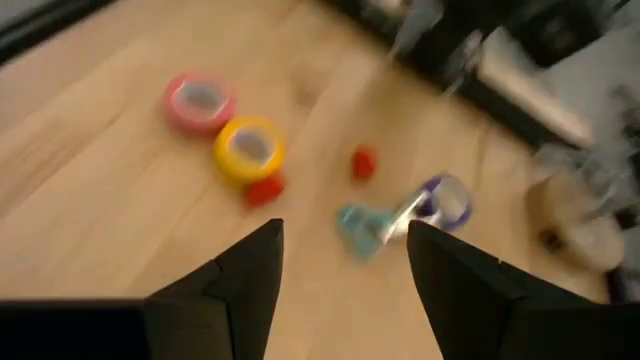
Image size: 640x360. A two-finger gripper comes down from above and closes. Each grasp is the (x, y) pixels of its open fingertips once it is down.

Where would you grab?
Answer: [[395, 191], [413, 227]]

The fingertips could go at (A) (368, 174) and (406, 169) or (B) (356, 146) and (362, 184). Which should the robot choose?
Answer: B

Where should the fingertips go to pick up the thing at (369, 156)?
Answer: [[337, 166], [381, 165]]

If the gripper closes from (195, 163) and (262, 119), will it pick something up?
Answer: Yes

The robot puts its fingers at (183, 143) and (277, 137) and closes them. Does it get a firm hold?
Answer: Yes

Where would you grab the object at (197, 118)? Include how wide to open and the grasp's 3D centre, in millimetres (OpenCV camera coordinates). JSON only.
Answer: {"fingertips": [[217, 180], [236, 104]], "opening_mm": 90, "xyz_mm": [-85, -37, 306]}

